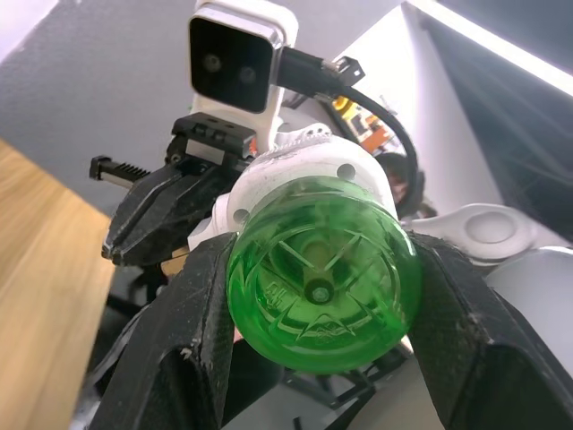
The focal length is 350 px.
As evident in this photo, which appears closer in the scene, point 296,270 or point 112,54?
point 296,270

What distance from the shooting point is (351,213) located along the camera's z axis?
0.255ft

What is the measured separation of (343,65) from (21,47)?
68.5 cm

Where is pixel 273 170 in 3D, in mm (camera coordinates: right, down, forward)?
(-4, -13, 115)

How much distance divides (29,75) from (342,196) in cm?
76.6

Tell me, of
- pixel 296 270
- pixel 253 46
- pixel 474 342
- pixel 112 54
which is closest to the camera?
pixel 474 342

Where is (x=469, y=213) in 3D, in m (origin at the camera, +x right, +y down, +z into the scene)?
(0.163, 0.002, 0.313)

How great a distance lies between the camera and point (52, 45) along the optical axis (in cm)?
62.2

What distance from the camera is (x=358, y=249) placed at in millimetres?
79

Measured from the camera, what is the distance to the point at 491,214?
0.301 m

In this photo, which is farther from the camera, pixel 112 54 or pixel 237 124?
pixel 112 54

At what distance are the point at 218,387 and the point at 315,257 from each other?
0.108ft

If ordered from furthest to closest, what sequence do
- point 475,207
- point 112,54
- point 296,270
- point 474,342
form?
point 112,54 → point 475,207 → point 296,270 → point 474,342

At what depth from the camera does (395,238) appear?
0.078 meters

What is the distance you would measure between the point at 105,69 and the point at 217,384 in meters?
0.745

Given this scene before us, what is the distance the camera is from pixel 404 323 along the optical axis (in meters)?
0.081

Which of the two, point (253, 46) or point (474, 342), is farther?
point (253, 46)

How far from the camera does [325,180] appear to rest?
0.300 ft

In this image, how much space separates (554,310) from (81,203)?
576 mm

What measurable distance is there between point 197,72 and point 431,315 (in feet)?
0.466

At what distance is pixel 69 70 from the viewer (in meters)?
0.652

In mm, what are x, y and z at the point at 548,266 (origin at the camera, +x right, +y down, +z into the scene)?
(183, 38, 246)

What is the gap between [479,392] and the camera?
2.48 inches
